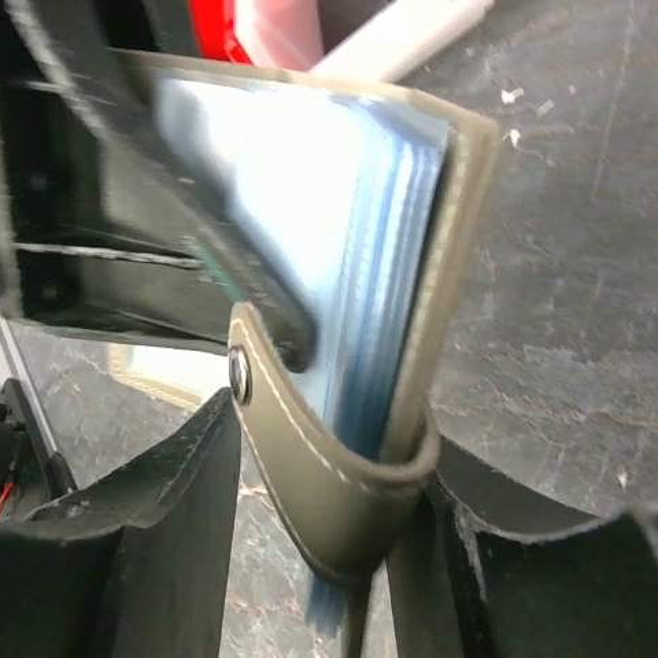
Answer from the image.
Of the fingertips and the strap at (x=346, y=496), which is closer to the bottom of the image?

The strap at (x=346, y=496).

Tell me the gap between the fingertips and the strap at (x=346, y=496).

6.6 cm.

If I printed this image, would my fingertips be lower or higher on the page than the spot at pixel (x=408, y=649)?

Higher.

